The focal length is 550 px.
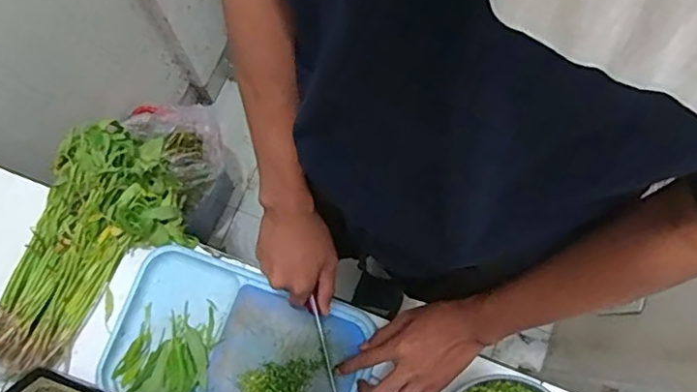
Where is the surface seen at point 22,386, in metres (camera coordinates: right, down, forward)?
(-0.353, 0.207, 0.585)

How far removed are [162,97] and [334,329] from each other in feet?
3.12

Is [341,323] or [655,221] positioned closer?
[655,221]

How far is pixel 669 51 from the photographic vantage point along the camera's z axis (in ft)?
0.73

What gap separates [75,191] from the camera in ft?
2.21

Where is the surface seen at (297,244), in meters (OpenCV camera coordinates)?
(-0.053, 0.051, 0.574)

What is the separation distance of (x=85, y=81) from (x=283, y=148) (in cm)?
75.3

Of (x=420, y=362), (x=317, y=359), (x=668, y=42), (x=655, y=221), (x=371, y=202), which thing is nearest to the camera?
(x=668, y=42)

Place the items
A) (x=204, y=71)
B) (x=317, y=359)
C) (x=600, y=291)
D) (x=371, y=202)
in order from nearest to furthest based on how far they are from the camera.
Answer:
(x=600, y=291), (x=371, y=202), (x=317, y=359), (x=204, y=71)

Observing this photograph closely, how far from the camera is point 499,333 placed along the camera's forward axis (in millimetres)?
550

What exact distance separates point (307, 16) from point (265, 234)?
0.27 m

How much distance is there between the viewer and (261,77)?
1.577ft

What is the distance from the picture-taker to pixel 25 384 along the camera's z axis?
0.59 m

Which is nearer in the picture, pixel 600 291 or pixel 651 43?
pixel 651 43

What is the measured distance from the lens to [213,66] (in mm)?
1488

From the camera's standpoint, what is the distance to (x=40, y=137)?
101.7cm

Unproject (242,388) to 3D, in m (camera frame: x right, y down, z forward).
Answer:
(-0.122, 0.222, 0.626)

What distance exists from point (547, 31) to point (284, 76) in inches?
11.21

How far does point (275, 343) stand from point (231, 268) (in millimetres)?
107

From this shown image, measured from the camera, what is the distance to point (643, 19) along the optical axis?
213 mm

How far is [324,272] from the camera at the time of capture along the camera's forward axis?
1.977 feet

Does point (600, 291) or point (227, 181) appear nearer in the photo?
point (600, 291)

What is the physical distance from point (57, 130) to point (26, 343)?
551mm
